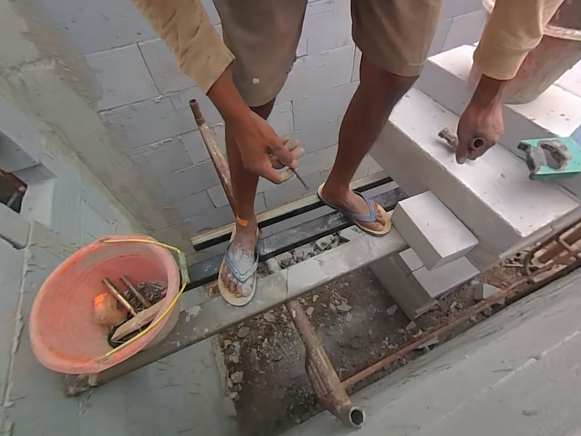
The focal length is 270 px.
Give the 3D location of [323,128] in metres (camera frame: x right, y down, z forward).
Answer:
(0.191, -0.524, 1.574)

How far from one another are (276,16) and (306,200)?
2.049ft

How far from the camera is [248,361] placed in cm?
243.0

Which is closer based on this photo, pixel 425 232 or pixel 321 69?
pixel 425 232

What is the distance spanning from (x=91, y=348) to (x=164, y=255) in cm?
32.0

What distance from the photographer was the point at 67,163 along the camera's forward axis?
117.5 cm

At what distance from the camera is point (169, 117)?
53.64 inches

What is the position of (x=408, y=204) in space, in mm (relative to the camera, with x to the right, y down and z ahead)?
(364, -40, 830)

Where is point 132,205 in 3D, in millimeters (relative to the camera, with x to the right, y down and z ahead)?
(-957, -77, 1625)

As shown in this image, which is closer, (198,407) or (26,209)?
(26,209)

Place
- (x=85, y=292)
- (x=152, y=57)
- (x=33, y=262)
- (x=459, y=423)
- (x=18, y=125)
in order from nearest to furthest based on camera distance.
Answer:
(x=459, y=423), (x=85, y=292), (x=33, y=262), (x=18, y=125), (x=152, y=57)

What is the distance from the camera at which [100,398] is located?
0.812 meters

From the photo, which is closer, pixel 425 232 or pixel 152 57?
pixel 425 232

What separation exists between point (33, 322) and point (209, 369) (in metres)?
1.994

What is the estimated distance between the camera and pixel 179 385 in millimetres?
1406

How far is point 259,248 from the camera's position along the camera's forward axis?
0.867 m

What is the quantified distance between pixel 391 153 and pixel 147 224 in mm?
1585

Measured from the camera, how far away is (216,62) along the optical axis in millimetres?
386

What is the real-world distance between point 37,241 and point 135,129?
2.062 feet

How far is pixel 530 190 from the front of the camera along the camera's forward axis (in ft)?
2.338

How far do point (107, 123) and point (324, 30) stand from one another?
42.95 inches

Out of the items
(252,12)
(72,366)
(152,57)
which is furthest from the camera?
(152,57)

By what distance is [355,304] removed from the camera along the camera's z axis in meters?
2.520
